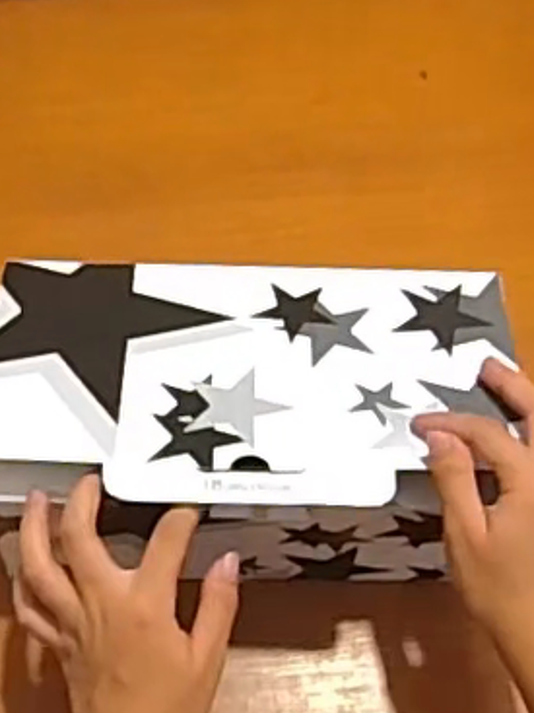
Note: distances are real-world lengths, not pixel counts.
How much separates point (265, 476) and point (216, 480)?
0.076 feet

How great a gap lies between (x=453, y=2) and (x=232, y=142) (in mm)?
219

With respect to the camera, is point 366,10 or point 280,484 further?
point 366,10

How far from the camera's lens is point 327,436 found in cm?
53.8

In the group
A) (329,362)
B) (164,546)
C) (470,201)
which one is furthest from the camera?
(470,201)

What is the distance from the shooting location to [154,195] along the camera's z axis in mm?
791

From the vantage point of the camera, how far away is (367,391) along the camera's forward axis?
1.845 ft

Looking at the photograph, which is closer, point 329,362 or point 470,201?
point 329,362

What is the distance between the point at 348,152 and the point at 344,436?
34.0 centimetres

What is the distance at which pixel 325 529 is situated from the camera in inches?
22.26

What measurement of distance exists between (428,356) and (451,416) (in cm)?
5.6

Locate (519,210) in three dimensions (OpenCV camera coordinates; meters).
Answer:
(0.180, -0.102, 0.796)

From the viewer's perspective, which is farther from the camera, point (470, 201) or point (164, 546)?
point (470, 201)

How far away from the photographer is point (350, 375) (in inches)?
22.37

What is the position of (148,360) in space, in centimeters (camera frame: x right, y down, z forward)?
(-6.2, 0.3, 57.0)

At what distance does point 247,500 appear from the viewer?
0.518 metres

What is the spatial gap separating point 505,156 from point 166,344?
36.0cm

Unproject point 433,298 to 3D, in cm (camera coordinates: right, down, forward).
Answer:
(9.2, -3.1, 60.9)

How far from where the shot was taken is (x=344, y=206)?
0.793 m

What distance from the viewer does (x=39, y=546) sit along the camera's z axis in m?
0.516

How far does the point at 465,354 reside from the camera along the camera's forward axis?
58.0 cm

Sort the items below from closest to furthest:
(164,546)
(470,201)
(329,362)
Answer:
(164,546) → (329,362) → (470,201)

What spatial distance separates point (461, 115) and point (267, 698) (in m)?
0.468
